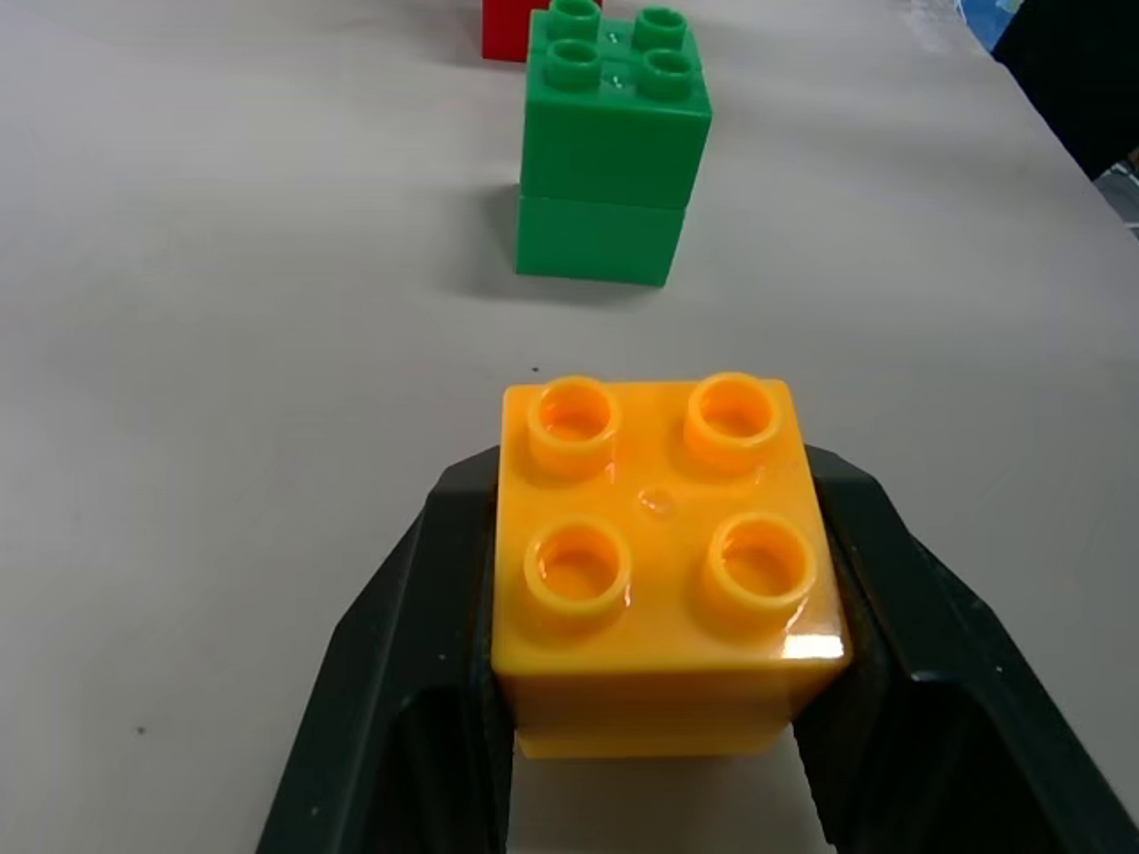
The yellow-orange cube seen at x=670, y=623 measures 0.03 meters across.
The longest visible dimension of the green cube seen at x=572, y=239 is 0.03 meters.
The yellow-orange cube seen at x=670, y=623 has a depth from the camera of 0.06 meters.
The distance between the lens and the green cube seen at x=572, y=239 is 0.13 meters.
